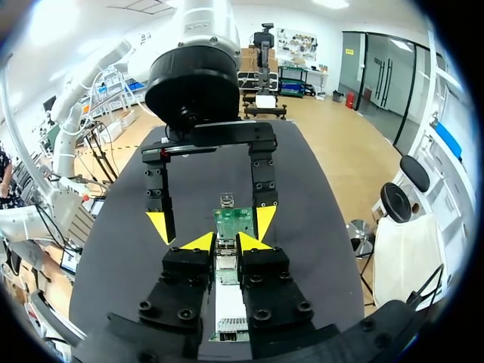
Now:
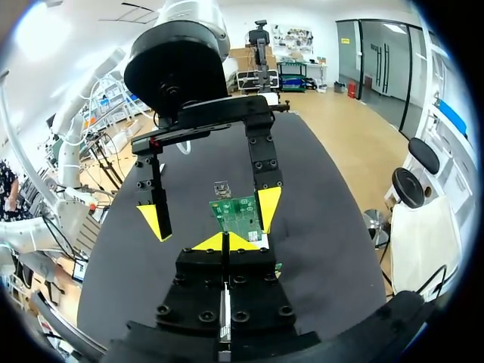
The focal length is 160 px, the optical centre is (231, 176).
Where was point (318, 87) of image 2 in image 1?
[317, 94]
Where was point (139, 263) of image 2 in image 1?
[135, 260]
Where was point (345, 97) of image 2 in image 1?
[343, 106]
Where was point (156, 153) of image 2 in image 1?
[165, 163]
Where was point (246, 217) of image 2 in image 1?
[243, 224]
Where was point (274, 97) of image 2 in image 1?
[272, 100]
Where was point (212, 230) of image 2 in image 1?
[205, 230]
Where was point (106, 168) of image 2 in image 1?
[99, 157]
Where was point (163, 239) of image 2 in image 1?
[169, 242]
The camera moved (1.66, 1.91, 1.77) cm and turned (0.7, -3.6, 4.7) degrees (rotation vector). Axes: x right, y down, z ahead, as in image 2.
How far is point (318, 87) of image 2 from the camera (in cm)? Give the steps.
Match in image 1: (317, 94)
Lens distortion: too large to triangulate
Depth ≈ 292.9 cm
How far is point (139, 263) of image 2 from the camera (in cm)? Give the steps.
Match in image 1: (135, 260)
Lens distortion: too large to triangulate
Depth ≈ 25.8 cm
